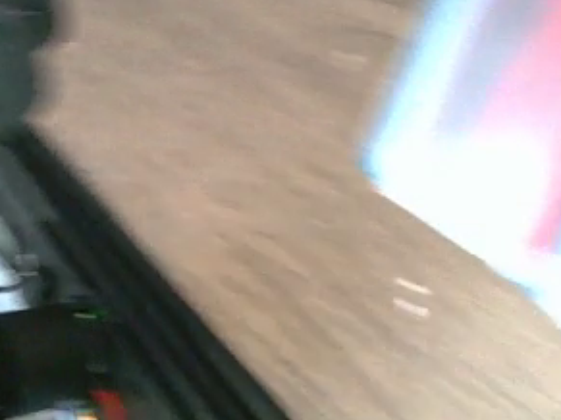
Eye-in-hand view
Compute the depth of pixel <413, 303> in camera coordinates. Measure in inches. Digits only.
11.3
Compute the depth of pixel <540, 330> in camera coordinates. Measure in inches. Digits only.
9.9
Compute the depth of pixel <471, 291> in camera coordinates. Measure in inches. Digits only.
10.6
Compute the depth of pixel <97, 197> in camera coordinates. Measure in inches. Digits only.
17.8
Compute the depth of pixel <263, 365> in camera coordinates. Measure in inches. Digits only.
13.8
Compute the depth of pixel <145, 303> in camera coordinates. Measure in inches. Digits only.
16.5
